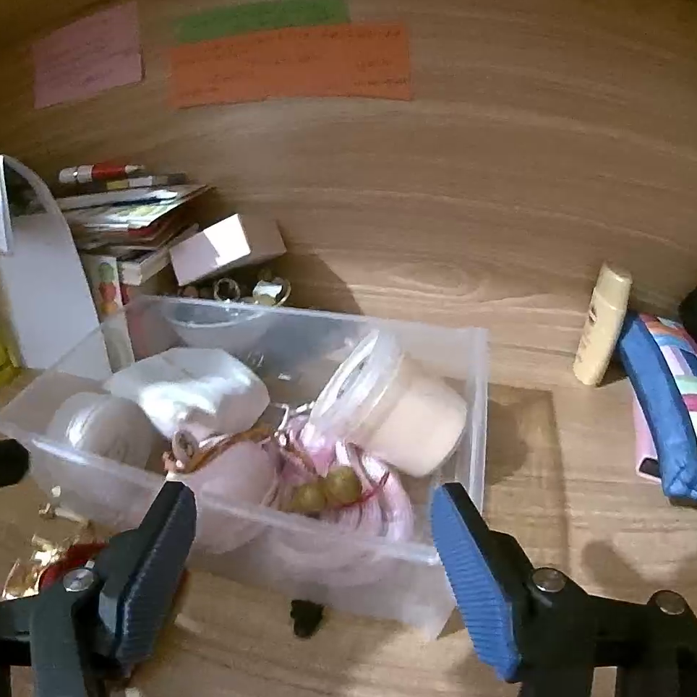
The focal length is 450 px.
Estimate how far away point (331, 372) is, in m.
0.31
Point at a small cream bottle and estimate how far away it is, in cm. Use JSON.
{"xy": [612, 290], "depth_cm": 27.7}
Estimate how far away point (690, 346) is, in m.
0.25
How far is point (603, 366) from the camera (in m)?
0.31
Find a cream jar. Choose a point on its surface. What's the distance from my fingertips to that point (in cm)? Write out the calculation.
Where the fingertips would meet: pixel (313, 504), depth: about 12.9 cm
Cream jar: pixel (383, 404), depth: about 21.4 cm
Forward = object depth - fingertip depth = 21.4 - 12.9 = 8.5 cm
Right of the fingertips: about 3.4 cm
Down from the fingertips: about -2.5 cm
Straight-line distance = sqrt(forward^2 + right^2 + down^2) = sqrt(8.5^2 + 3.4^2 + (-2.5)^2) = 9.5 cm
